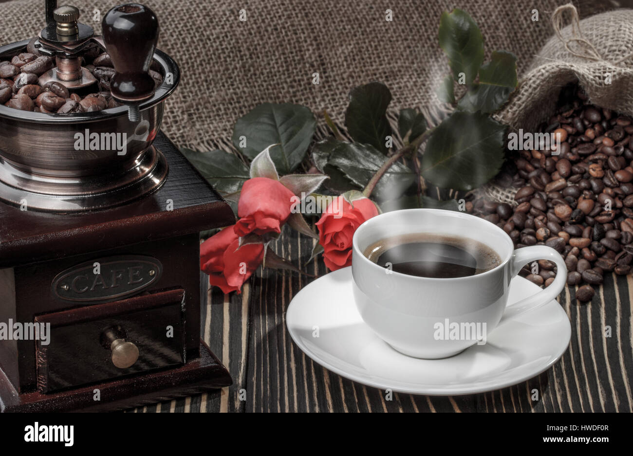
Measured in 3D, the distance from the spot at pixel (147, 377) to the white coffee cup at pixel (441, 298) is 15.8 cm.
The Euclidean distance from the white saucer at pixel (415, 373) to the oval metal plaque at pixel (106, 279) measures 15.9 cm.
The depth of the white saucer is 54.8 cm.
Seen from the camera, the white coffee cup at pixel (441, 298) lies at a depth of 52.9 cm.
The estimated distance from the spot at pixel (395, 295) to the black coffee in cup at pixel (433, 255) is 4.7 cm.
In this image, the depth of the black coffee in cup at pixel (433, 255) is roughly 57.5 cm.
